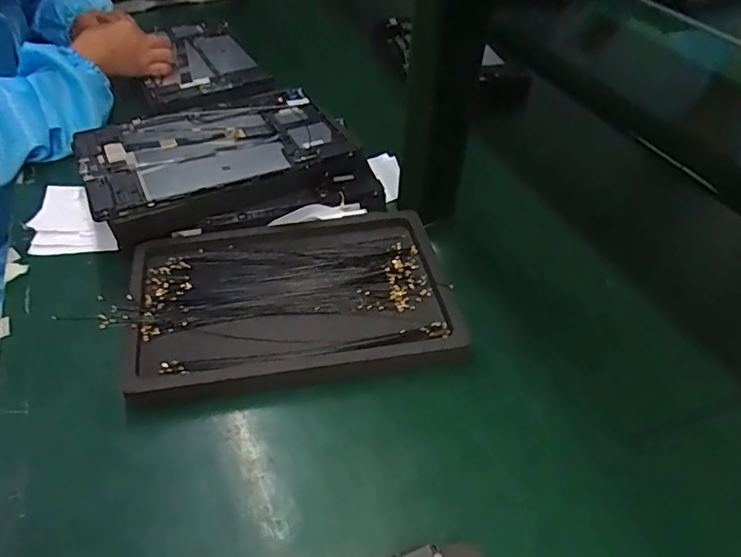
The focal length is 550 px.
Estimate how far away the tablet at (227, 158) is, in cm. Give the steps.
Edges: (85, 191), (357, 143)
Physical span ≈ 27.2 cm
Span in the image = sqrt((357 - 85)^2 + (191 - 143)^2) = 276 px
Distance = focal length * physical span / span in the image = 550 * 27.2 / 276 = 54.2 cm
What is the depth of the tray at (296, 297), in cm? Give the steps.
Edges: (123, 365), (463, 317)
Physical span ≈ 27.3 cm
Span in the image = sqrt((463 - 123)^2 + (365 - 317)^2) = 343 px
Distance = focal length * physical span / span in the image = 550 * 27.3 / 343 = 43.8 cm
